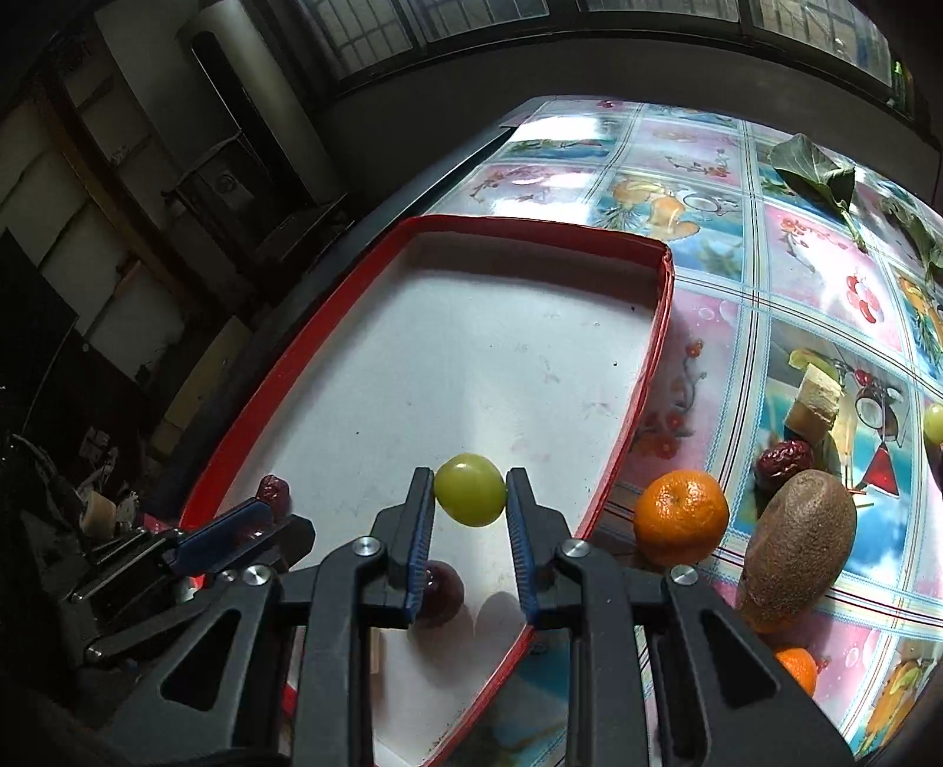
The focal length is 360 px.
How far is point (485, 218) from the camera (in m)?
0.227
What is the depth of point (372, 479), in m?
0.174
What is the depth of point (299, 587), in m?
0.067
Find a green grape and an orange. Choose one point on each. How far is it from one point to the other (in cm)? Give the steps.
Green grape: pixel (470, 483), depth ~ 11.5 cm
Orange: pixel (682, 515), depth ~ 9.7 cm
Difference in the image plane ~ 6.9 cm
Depth difference = 11.5 - 9.7 = 1.8 cm
Straight-line distance = sqrt(difference in the image plane**2 + depth difference**2) = sqrt(6.9**2 + 1.8**2) = 7.1 cm
